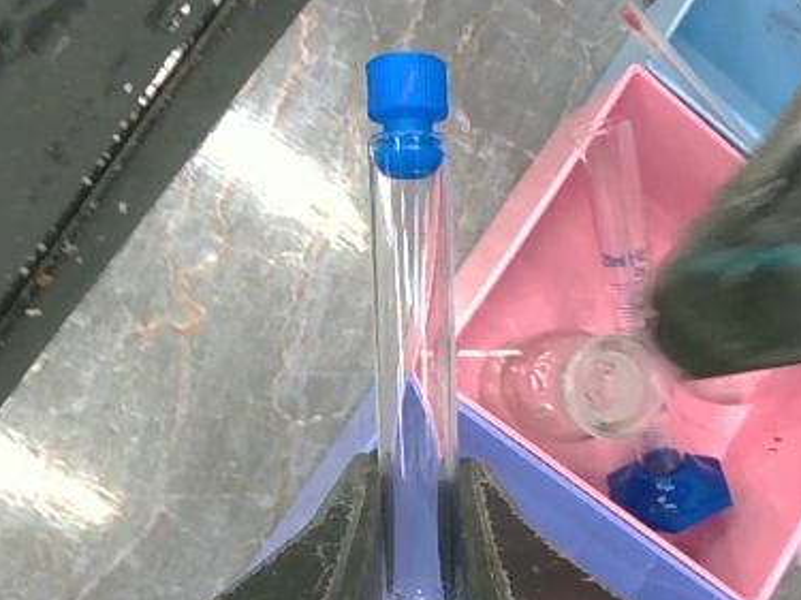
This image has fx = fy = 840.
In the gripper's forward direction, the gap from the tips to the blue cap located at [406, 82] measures 3.1 cm.
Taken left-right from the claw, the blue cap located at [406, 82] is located 0.2 cm left.
